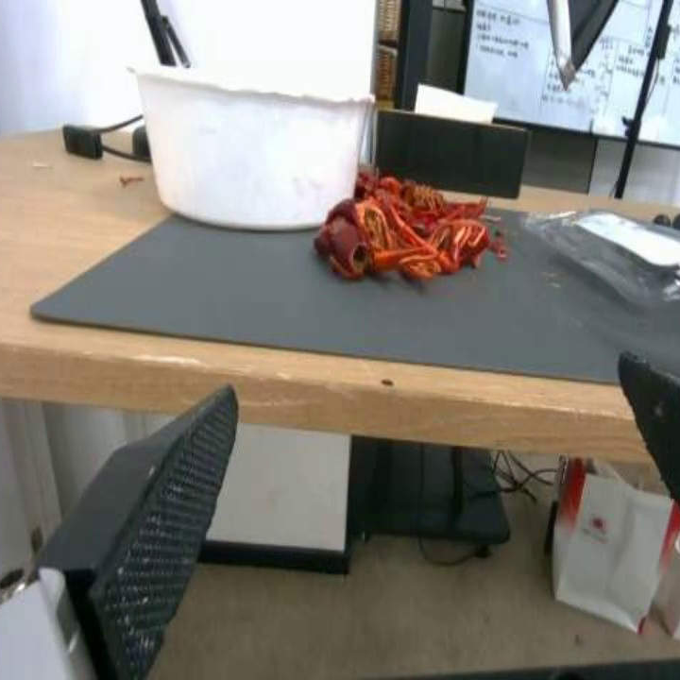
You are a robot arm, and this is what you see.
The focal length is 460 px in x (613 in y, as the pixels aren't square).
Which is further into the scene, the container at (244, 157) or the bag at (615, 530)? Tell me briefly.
Farther: the bag

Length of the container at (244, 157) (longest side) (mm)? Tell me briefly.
Best guess, 182 millimetres.

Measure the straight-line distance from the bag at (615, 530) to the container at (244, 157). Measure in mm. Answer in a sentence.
It comes to 1034 millimetres.

